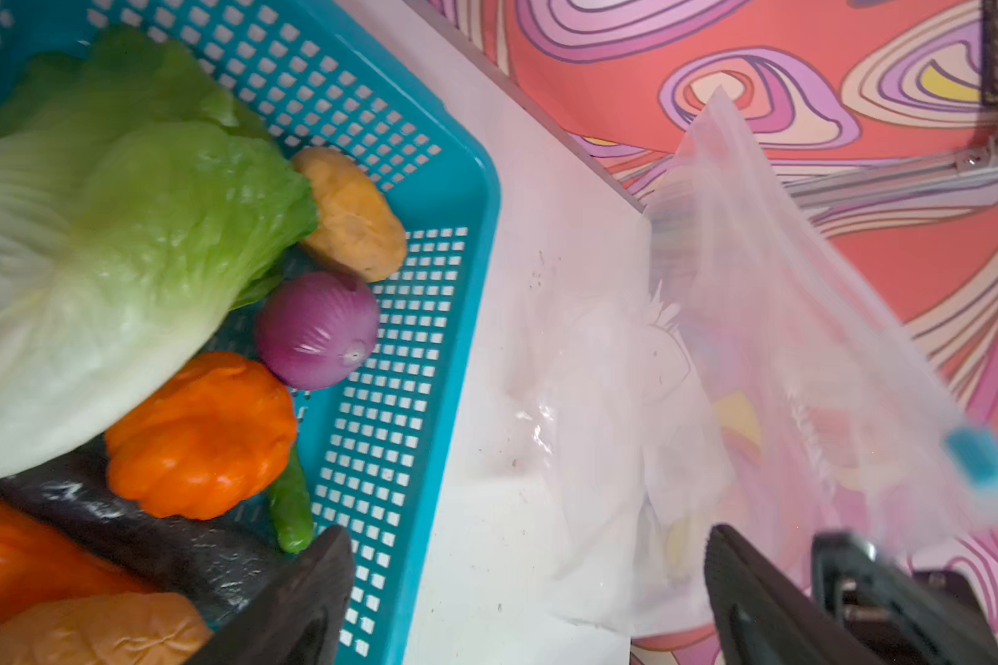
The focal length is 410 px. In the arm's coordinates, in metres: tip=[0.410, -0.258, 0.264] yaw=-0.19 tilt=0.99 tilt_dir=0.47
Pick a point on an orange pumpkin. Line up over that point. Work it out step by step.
Orange pumpkin: at (201, 444)
Where the gripper would land: (244, 442)
Offset right in the image ≈ -0.018 m
Offset up in the image ≈ 0.003 m
Image right, in the arm's axes = (cos(yaw), sin(yaw)) = (cos(-0.19), sin(-0.19)) = (0.982, -0.189)
Image up, in the arm's axes = (-sin(yaw), cos(yaw)) = (0.189, 0.982)
Move = offset right × image right + offset up × image up = -0.018 × (0.982, -0.189) + 0.003 × (0.189, 0.982) = (-0.017, 0.006) m
Target = tip + move = (0.410, -0.258) + (-0.017, 0.006) = (0.393, -0.252) m
Distance to move = √((-0.017)² + 0.006²) = 0.018 m
Lined up to begin with (within 0.02 m)? 0.018 < 0.02, so yes
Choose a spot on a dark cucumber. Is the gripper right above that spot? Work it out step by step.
Dark cucumber: at (287, 493)
Where the gripper would land: (244, 442)
Offset right in the image ≈ 0.040 m
Offset up in the image ≈ -0.042 m
Image right, in the arm's axes = (cos(yaw), sin(yaw)) = (cos(-0.19), sin(-0.19)) = (0.982, -0.189)
Image up, in the arm's axes = (-sin(yaw), cos(yaw)) = (0.189, 0.982)
Move = offset right × image right + offset up × image up = 0.040 × (0.982, -0.189) + (-0.042) × (0.189, 0.982) = (0.031, -0.049) m
Target = tip + move = (0.410, -0.258) + (0.031, -0.049) = (0.441, -0.307) m
Distance to move = √(0.031² + (-0.049)²) = 0.058 m
Lined up (within 0.02 m)? 0.058 ≥ 0.02, so no
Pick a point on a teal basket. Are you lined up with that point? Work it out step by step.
Teal basket: at (271, 36)
Where the gripper would land: (244, 442)
Offset right in the image ≈ 0.001 m
Offset up in the image ≈ 0.196 m
Image right, in the arm's axes = (cos(yaw), sin(yaw)) = (cos(-0.19), sin(-0.19)) = (0.982, -0.189)
Image up, in the arm's axes = (-sin(yaw), cos(yaw)) = (0.189, 0.982)
Move = offset right × image right + offset up × image up = 0.001 × (0.982, -0.189) + 0.196 × (0.189, 0.982) = (0.038, 0.192) m
Target = tip + move = (0.410, -0.258) + (0.038, 0.192) = (0.448, -0.066) m
Distance to move = √(0.038² + 0.192²) = 0.196 m
Lined up (within 0.02 m)? 0.196 ≥ 0.02, so no
